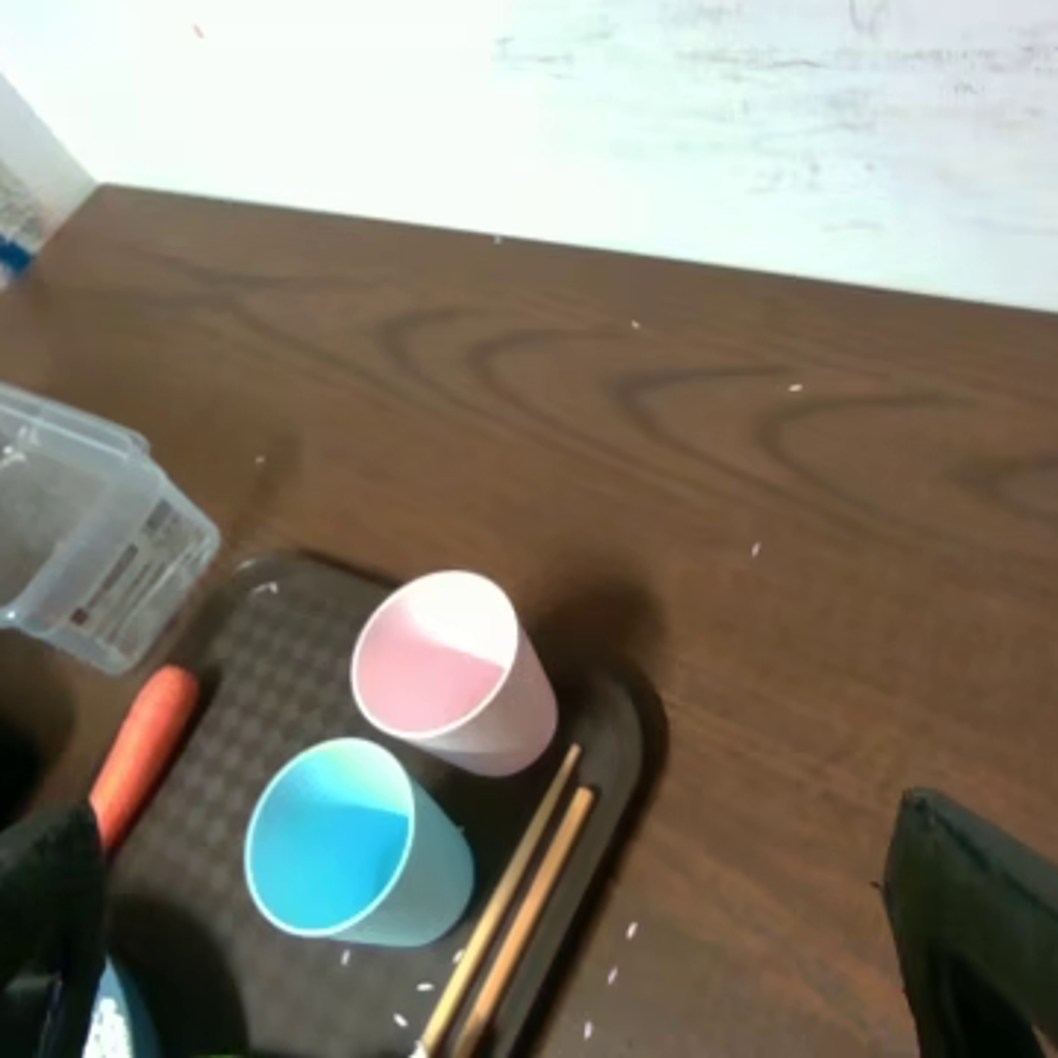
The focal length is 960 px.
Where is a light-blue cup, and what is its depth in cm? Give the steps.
Position in the image: (360, 865)
Endpoints: (272, 779), (432, 939)
Span in pixels = sqrt((432 - 272)^2 + (939 - 779)^2) = 226 px
Real span ≈ 9.7 cm
Distance = focal length * real span / span in pixels = 960 * 9.7 / 226 = 41.2 cm
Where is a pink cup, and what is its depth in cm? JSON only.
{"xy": [459, 648], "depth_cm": 43.4}
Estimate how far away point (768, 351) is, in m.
0.53
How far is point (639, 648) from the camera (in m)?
0.47
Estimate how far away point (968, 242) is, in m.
0.47
